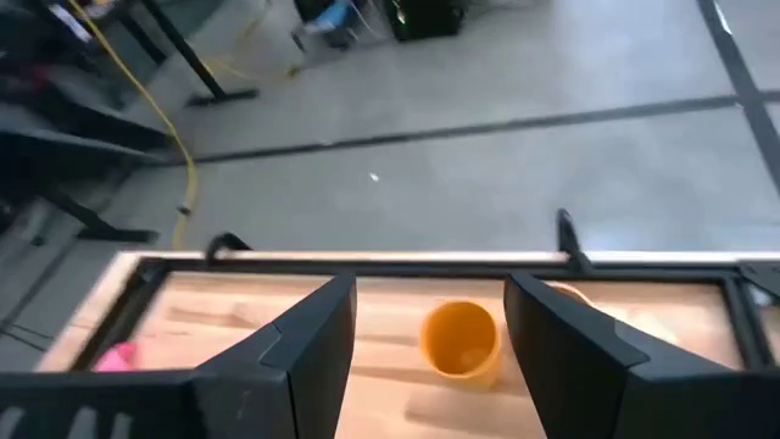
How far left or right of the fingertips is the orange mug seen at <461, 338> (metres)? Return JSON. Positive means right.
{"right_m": 0.062}
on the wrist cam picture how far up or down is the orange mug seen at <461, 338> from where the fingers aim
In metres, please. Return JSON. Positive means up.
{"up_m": -0.233}
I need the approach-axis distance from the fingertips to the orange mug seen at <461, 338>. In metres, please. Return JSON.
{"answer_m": 0.288}
